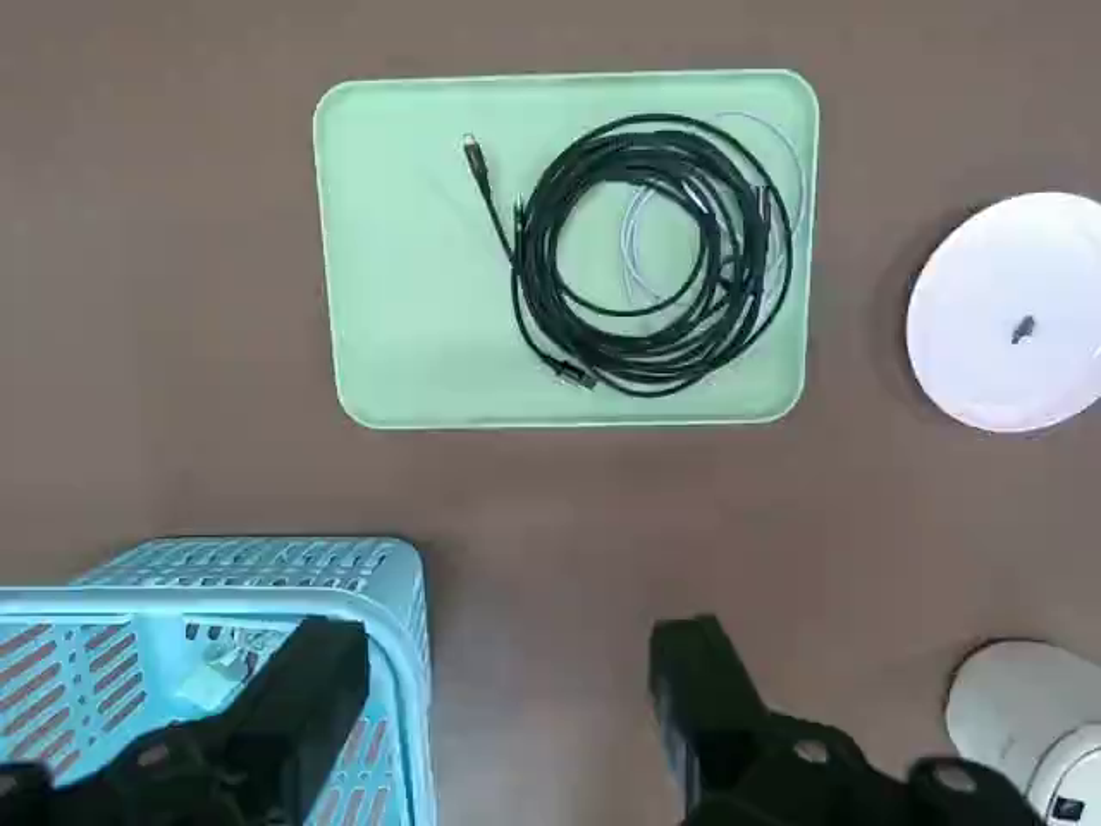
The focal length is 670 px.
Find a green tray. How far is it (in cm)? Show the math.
Location: (415, 308)
Edge pixels: (324, 254), (812, 246)
Apparent size = sqrt((812 - 324)**2 + (254 - 246)**2) = 488 px
Real size ~ 38.3 cm
Depth = focal length * real size / apparent size = 670 * 38.3 / 488 = 52.6 cm
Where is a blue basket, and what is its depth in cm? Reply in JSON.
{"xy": [258, 556], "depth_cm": 52.4}
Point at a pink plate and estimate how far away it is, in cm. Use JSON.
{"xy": [1014, 308], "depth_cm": 52.3}
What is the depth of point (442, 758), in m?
0.630
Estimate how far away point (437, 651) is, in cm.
60.3
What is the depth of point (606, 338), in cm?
53.0
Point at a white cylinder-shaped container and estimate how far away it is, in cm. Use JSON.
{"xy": [1014, 697], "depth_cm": 53.0}
